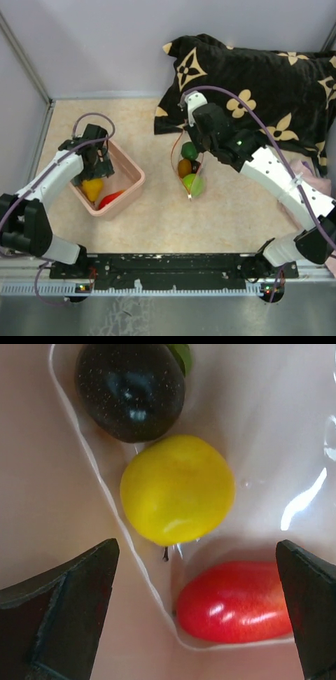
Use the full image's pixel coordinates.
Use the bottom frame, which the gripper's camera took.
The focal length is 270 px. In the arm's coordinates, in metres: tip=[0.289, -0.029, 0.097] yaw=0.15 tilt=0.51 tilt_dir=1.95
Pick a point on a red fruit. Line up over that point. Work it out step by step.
Red fruit: pixel (235, 602)
Where the gripper would land: (201, 533)
Gap right in the image: about 0.023 m
Gap up in the image: about -0.063 m
Image right, in the arm's axes = (cos(yaw), sin(yaw)) = (cos(0.15), sin(0.15)) = (0.989, 0.149)
Image up, in the arm's axes = (-sin(yaw), cos(yaw)) = (-0.149, 0.989)
Move = gap right * image right + gap up * image up = 0.023 * (0.989, 0.149) + (-0.063) * (-0.149, 0.989) = (0.032, -0.059) m
Target = tip + move = (0.289, -0.029) + (0.032, -0.059) = (0.321, -0.088) m
Length of the move = sqrt(0.032^2 + (-0.059)^2) = 0.067 m
Lined up before moving (within 0.02 m)? 0.067 >= 0.02, so no
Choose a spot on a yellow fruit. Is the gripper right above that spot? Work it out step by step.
Yellow fruit: pixel (177, 490)
Where the gripper would land: (201, 533)
Gap right in the image: about -0.013 m
Gap up in the image: about 0.027 m
Image right, in the arm's axes = (cos(yaw), sin(yaw)) = (cos(0.15), sin(0.15)) = (0.989, 0.149)
Image up, in the arm's axes = (-sin(yaw), cos(yaw)) = (-0.149, 0.989)
Move = gap right * image right + gap up * image up = -0.013 * (0.989, 0.149) + 0.027 * (-0.149, 0.989) = (-0.017, 0.025) m
Target = tip + move = (0.289, -0.029) + (-0.017, 0.025) = (0.272, -0.004) m
Length of the move = sqrt((-0.017)^2 + 0.025^2) = 0.030 m
Lined up (within 0.02 m)? 0.030 >= 0.02, so no
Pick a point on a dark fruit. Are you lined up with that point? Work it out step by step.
Dark fruit: pixel (130, 389)
Where the gripper would land: (201, 533)
Gap right in the image: about -0.037 m
Gap up in the image: about 0.080 m
Image right, in the arm's axes = (cos(yaw), sin(yaw)) = (cos(0.15), sin(0.15)) = (0.989, 0.149)
Image up, in the arm's axes = (-sin(yaw), cos(yaw)) = (-0.149, 0.989)
Move = gap right * image right + gap up * image up = -0.037 * (0.989, 0.149) + 0.080 * (-0.149, 0.989) = (-0.049, 0.074) m
Target = tip + move = (0.289, -0.029) + (-0.049, 0.074) = (0.240, 0.045) m
Length of the move = sqrt((-0.049)^2 + 0.074^2) = 0.089 m
Lined up (within 0.02 m)? 0.089 >= 0.02, so no
